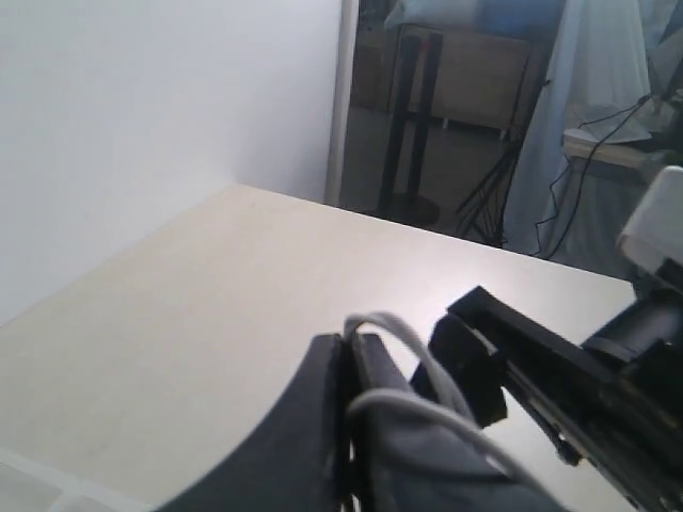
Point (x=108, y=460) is 0.0 cm above the table.
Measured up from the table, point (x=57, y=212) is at 10.1 cm.
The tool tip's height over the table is 31.7 cm.
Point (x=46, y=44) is 28.4 cm above the table.
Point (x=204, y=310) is 0.0 cm above the table.
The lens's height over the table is 40.0 cm.
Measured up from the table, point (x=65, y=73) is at 25.2 cm.
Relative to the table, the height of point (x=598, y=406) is 27.3 cm.
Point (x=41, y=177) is 14.9 cm above the table.
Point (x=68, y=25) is 30.0 cm above the table.
